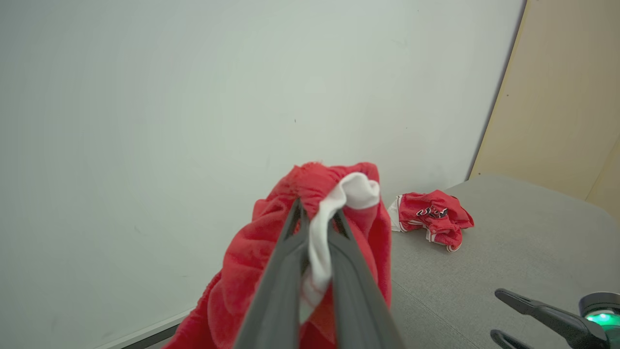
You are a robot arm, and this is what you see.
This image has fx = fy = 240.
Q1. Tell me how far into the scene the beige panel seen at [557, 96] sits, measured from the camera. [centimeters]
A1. 121.0 cm

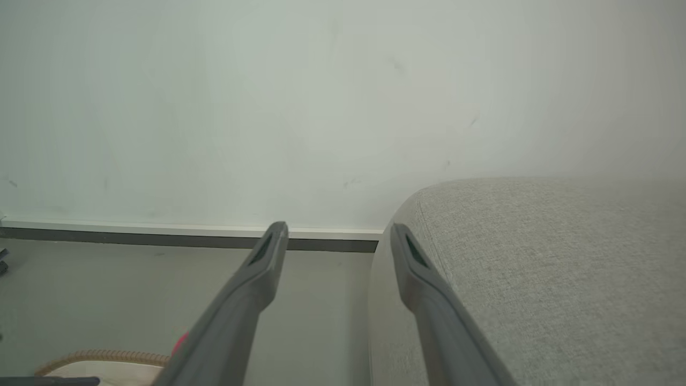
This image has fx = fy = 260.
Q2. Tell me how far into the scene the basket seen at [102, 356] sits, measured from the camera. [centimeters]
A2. 30.2 cm

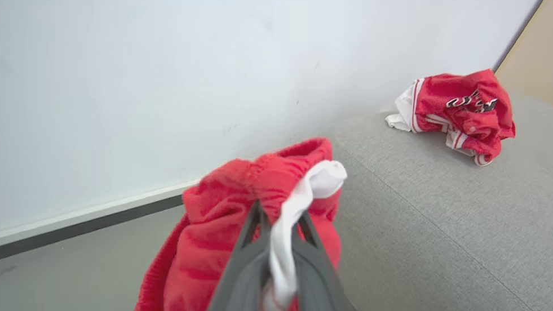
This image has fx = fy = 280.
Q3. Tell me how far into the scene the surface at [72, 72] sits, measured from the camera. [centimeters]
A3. 42.9 cm

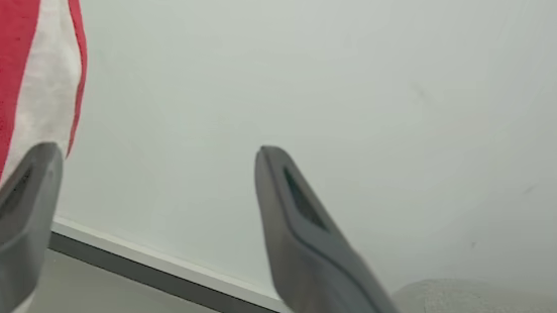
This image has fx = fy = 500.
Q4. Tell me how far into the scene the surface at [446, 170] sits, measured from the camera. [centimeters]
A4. 70.2 cm

